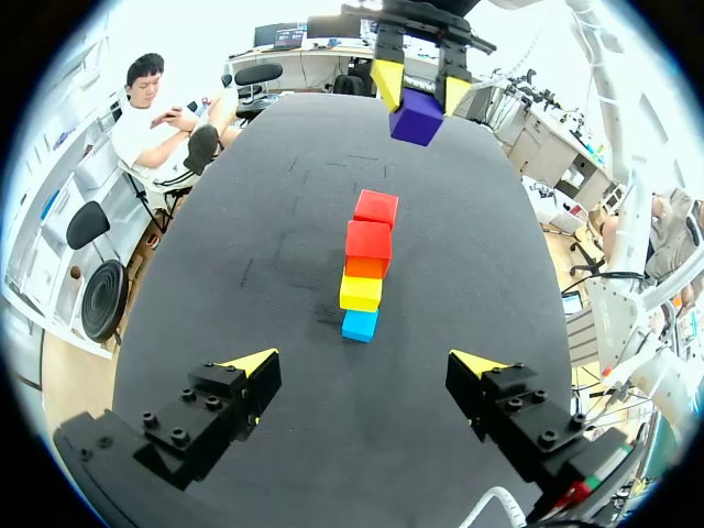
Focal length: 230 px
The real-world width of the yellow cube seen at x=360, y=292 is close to 3 cm.
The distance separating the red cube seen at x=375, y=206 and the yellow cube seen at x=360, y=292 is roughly 7 cm.
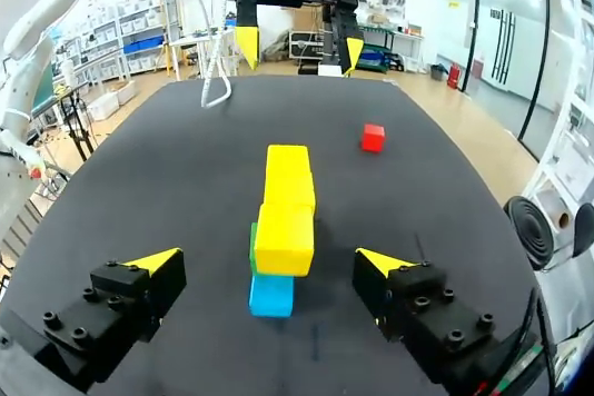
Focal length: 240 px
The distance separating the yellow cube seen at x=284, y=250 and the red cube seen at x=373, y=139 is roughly 26 cm.
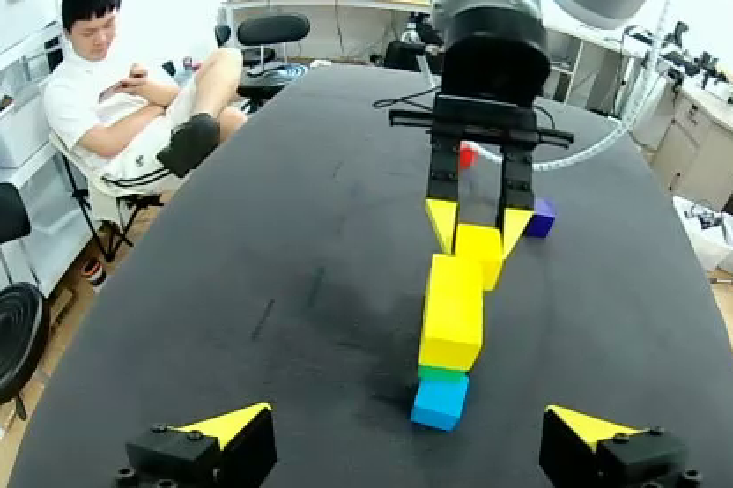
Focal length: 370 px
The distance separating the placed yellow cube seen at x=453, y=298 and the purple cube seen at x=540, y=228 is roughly 21 cm.
